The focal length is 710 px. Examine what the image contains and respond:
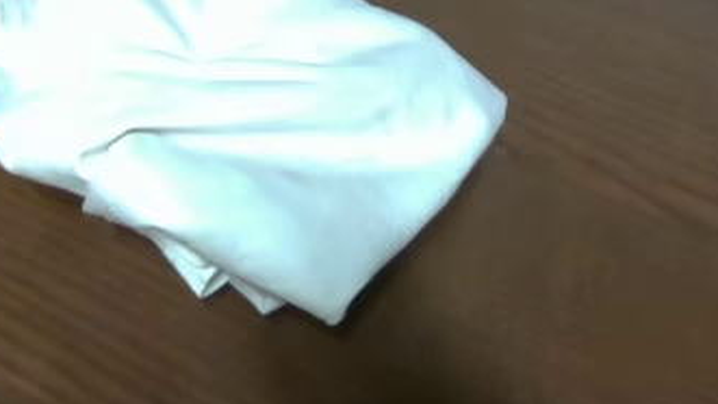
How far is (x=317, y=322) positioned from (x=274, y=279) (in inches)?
1.48

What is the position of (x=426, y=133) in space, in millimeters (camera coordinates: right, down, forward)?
(23, -23, 248)

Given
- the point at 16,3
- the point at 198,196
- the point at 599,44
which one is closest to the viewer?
the point at 198,196

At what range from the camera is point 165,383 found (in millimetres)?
215

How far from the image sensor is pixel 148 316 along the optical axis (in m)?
0.23

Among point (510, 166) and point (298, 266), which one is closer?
point (298, 266)

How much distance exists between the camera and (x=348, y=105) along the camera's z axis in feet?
0.79

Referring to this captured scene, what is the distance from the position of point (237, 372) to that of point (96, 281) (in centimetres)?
5.9

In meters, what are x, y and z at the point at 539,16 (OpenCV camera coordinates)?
(0.095, -0.098, 0.387)

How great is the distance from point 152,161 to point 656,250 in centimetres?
20.0

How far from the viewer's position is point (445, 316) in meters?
0.25

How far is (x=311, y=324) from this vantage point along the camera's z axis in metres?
0.24

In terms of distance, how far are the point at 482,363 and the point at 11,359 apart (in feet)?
0.50

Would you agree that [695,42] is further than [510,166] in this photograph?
Yes

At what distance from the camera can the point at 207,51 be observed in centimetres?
25.8

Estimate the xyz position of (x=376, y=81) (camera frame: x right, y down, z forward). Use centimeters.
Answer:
(0.6, -4.1, 24.9)

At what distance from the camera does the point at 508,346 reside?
0.25 meters

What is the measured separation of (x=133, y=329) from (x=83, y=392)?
0.085 feet

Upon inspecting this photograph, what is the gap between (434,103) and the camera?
254mm

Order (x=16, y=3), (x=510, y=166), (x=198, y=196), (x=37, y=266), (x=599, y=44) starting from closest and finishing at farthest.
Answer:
(x=198, y=196), (x=37, y=266), (x=16, y=3), (x=510, y=166), (x=599, y=44)

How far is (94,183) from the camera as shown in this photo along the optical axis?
205 millimetres

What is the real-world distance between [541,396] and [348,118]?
0.11 metres

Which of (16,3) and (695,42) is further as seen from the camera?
(695,42)
